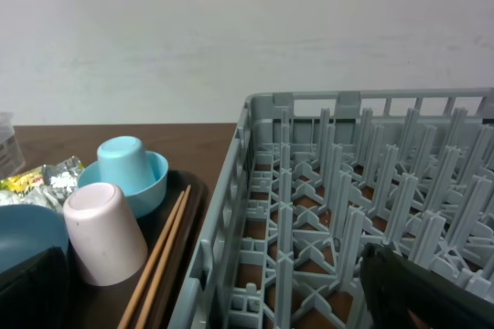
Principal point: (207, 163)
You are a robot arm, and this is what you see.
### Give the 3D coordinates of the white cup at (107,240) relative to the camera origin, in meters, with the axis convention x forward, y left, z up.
0.270, 0.091, -0.071

